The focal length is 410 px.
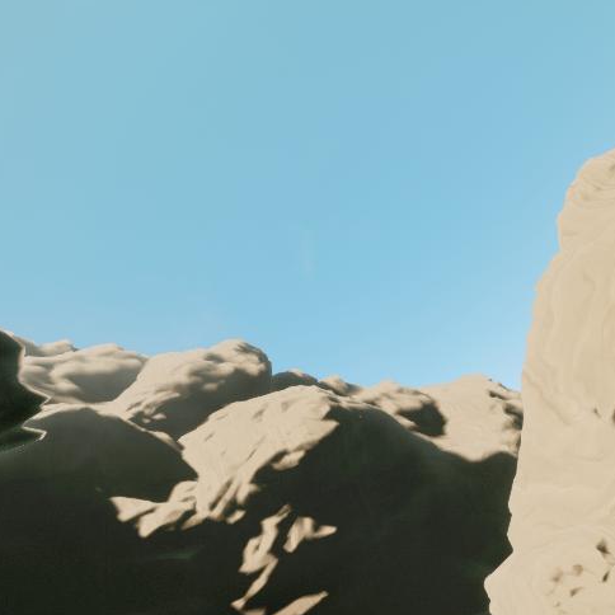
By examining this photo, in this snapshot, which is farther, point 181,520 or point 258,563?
point 181,520

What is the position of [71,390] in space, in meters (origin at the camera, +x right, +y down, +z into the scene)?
(-42.04, 15.16, 73.51)

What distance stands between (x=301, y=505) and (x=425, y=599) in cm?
1647

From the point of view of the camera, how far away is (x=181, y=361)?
77.0 meters

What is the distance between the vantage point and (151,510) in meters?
46.1

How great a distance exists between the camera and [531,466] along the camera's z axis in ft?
88.1

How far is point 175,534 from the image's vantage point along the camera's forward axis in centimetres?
4341

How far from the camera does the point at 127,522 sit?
4368 cm

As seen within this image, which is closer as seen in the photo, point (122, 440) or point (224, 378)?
point (122, 440)

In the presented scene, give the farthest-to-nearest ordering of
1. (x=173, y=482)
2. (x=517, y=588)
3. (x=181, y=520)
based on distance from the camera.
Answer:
(x=173, y=482)
(x=181, y=520)
(x=517, y=588)

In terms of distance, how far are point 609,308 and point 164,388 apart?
63.3m

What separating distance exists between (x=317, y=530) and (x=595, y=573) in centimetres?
3123

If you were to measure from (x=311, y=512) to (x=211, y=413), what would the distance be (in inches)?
1069

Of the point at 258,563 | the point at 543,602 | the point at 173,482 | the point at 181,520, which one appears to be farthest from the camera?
the point at 173,482

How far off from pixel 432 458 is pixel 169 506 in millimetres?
41224

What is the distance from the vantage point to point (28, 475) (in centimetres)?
5003

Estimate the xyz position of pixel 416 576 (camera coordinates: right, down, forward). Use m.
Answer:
(12.59, 31.16, 45.44)

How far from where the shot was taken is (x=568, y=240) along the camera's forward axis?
114 feet

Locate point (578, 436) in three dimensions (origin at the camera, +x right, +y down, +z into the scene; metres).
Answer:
(17.05, 8.17, 24.73)

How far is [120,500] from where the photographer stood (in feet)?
155

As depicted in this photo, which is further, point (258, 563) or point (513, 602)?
point (258, 563)

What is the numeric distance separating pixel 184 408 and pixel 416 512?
39610 millimetres

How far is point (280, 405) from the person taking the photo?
58945 millimetres
